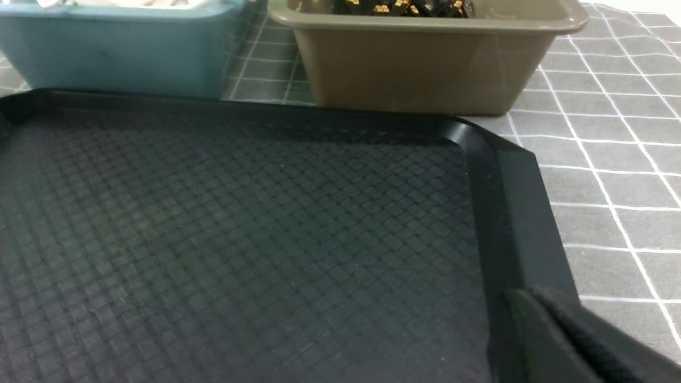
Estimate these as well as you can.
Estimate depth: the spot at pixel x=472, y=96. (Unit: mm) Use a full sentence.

The spot at pixel x=472, y=96 sits 397 mm from the camera.

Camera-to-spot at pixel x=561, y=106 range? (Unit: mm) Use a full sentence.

The spot at pixel x=561, y=106 lies at roughly 433 mm from the camera.

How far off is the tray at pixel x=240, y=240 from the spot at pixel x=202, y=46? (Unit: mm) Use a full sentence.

distance from the spot at pixel x=202, y=46 to the tray at pixel x=240, y=240 is roughly 165 mm

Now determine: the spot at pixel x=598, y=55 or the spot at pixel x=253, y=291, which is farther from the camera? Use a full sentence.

Ranking the spot at pixel x=598, y=55 and the spot at pixel x=253, y=291 by depth, the farther comes out as the spot at pixel x=598, y=55.

